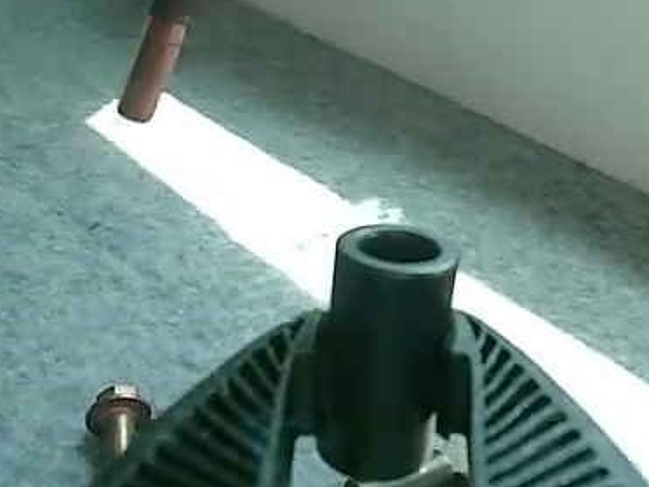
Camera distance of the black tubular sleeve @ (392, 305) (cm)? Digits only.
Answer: 11.6
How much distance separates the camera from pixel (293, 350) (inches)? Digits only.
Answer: 4.7
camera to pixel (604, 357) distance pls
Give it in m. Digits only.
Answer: 0.347
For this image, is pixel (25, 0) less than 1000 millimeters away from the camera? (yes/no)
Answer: Yes
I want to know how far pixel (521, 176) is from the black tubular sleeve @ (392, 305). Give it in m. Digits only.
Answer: 0.391
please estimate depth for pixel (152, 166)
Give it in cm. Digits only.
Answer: 44.6
